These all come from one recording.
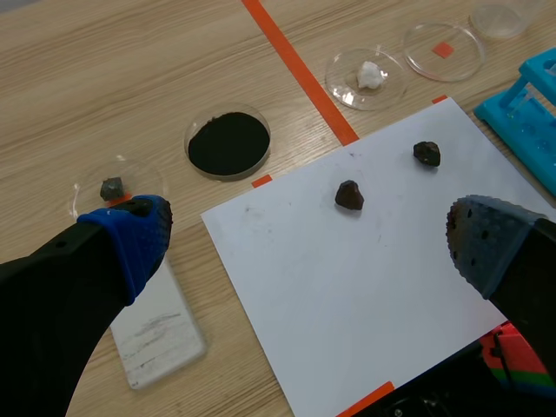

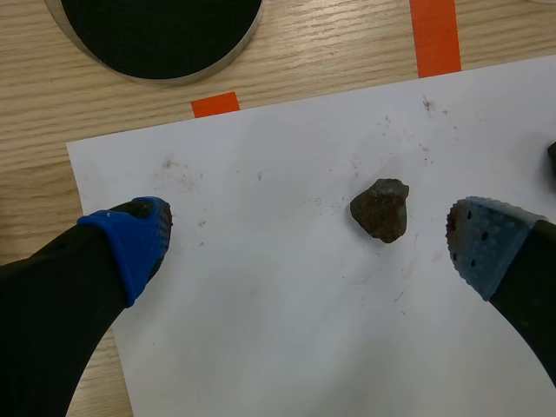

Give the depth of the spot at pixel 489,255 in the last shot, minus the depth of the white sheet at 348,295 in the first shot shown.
-20.4 cm.
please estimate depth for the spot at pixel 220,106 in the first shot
37.6 cm.
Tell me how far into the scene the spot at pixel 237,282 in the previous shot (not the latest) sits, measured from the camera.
29.9 cm.
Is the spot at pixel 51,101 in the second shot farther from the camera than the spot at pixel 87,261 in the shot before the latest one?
Yes.
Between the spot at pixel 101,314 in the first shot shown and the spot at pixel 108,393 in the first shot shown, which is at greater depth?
The spot at pixel 108,393 in the first shot shown.
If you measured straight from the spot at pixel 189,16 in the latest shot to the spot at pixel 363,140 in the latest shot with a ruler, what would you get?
9.2 cm.
